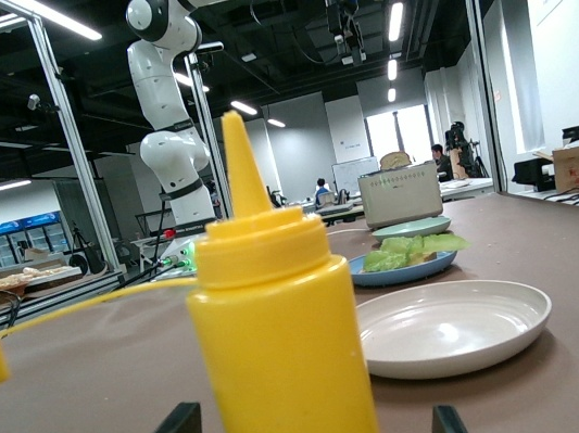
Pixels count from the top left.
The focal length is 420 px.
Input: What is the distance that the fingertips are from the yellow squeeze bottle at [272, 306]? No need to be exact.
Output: Close to 0.07 metres.
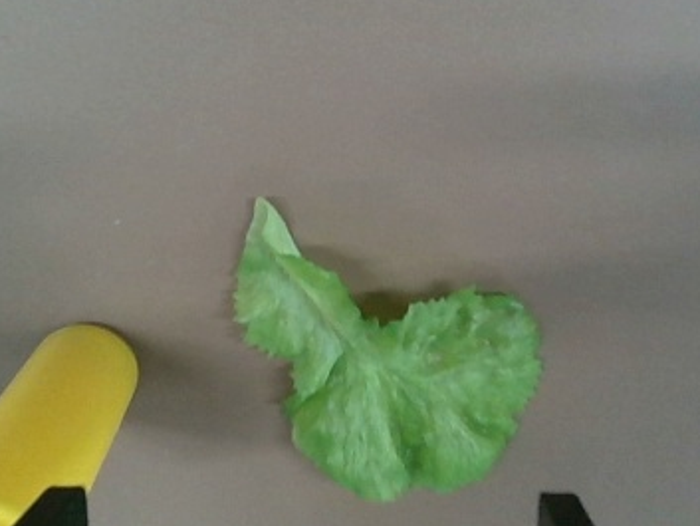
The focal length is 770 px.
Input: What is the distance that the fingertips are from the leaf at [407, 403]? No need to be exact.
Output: Close to 0.20 metres.
